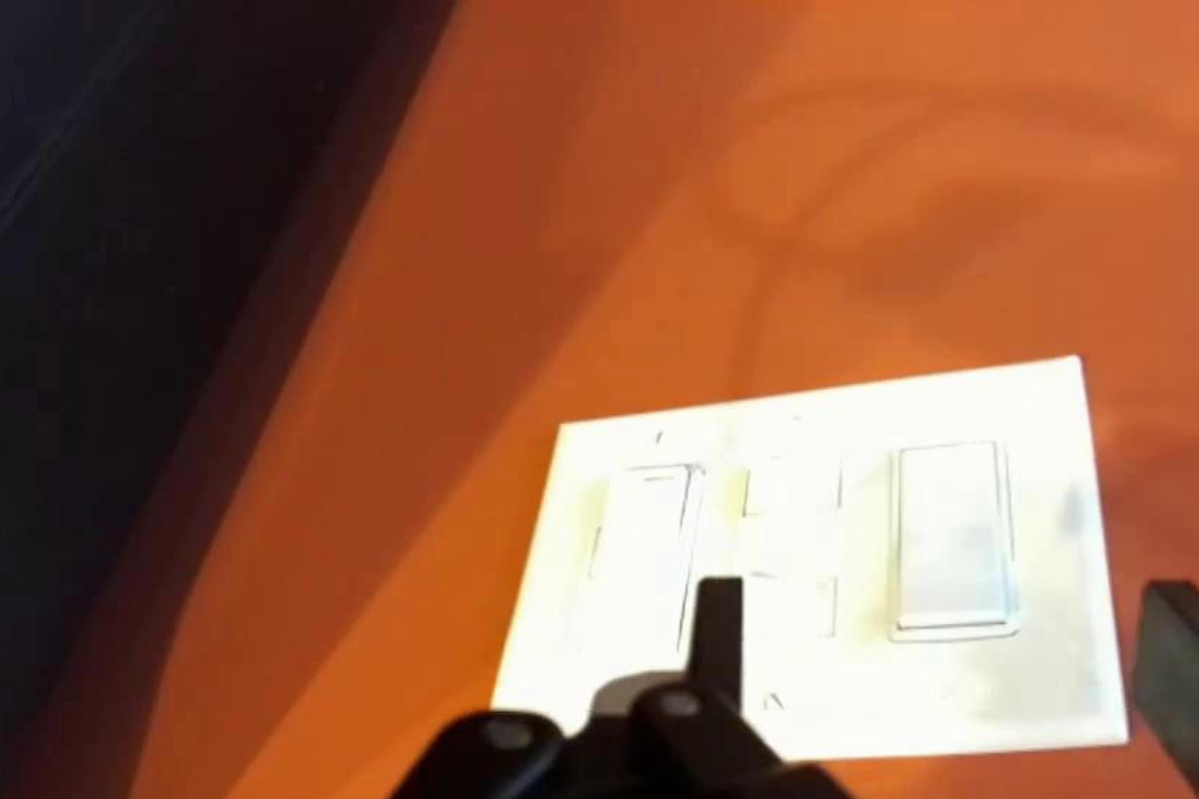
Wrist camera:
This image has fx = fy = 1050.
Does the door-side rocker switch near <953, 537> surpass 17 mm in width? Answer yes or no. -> yes
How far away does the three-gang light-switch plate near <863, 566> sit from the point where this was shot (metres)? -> 0.281
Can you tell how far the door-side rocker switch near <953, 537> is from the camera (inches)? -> 11.0
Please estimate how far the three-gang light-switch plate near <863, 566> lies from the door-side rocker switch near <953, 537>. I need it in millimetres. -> 25
